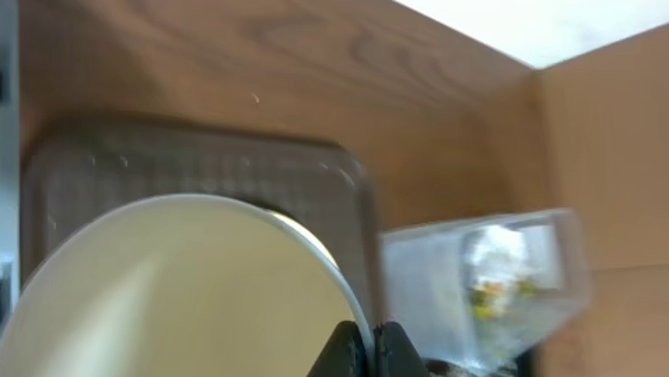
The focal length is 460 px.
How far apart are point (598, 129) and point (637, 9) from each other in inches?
8.77

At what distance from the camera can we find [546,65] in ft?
2.932

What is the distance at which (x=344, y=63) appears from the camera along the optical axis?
1.657 ft

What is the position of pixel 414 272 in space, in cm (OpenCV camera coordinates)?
(8.8, 9.1, 49.1)

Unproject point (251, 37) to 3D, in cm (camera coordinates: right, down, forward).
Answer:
(-7.6, -13.9, 42.3)

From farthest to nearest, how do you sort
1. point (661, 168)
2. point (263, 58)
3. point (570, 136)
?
point (570, 136)
point (661, 168)
point (263, 58)

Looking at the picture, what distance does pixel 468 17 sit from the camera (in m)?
0.669

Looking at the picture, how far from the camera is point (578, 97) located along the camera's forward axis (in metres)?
0.856

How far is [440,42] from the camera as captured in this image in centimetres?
65.8

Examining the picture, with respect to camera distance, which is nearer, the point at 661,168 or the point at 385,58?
the point at 385,58

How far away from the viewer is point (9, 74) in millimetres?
205

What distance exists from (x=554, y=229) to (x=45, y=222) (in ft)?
1.957

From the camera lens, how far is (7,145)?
0.199 meters

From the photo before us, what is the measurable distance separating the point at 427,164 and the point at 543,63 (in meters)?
0.485

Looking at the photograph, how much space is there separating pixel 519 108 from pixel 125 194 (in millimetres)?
703

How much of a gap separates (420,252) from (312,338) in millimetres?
374

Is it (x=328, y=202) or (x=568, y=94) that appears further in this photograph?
(x=568, y=94)

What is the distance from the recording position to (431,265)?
451 mm

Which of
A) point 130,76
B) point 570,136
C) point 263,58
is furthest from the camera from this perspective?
point 570,136

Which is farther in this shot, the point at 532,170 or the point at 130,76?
the point at 532,170

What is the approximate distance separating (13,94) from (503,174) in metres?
0.655

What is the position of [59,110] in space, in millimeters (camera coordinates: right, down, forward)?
(-178, -51, 305)

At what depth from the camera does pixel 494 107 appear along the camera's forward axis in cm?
73.9
